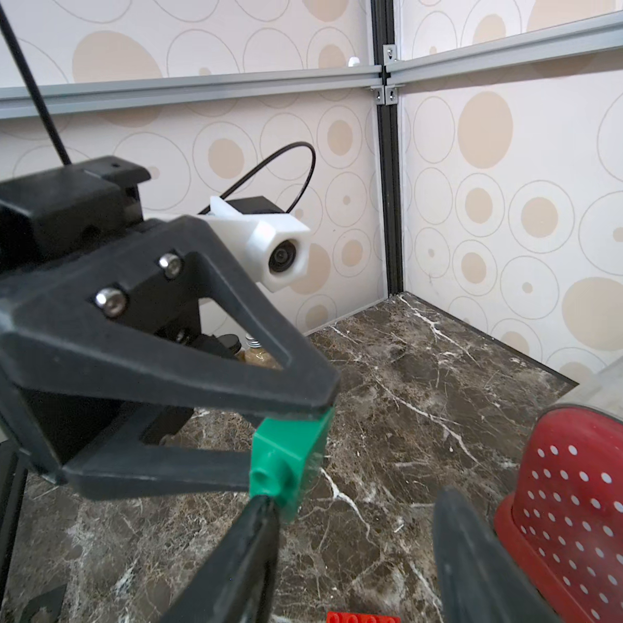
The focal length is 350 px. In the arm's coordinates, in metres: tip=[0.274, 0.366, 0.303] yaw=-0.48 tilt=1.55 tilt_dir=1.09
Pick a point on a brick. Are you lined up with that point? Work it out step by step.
Brick: pixel (289, 464)
Spot straight below the gripper: below the image
Offset right in the image ≈ -0.017 m
Offset up in the image ≈ 0.002 m
Image right, in the arm's axes = (cos(yaw), sin(yaw)) = (cos(-0.48), sin(-0.48)) = (0.887, -0.462)
Image up, in the arm's axes = (-sin(yaw), cos(yaw)) = (0.462, 0.887)
Move = offset right × image right + offset up × image up = -0.017 × (0.887, -0.462) + 0.002 × (0.462, 0.887) = (-0.014, 0.010) m
Goal = tip + move = (0.274, 0.366) + (-0.014, 0.010) = (0.260, 0.376) m
Distance to move = √((-0.014)² + 0.010²) = 0.017 m
Lined up (within 0.02 m)? 0.017 < 0.02, so yes
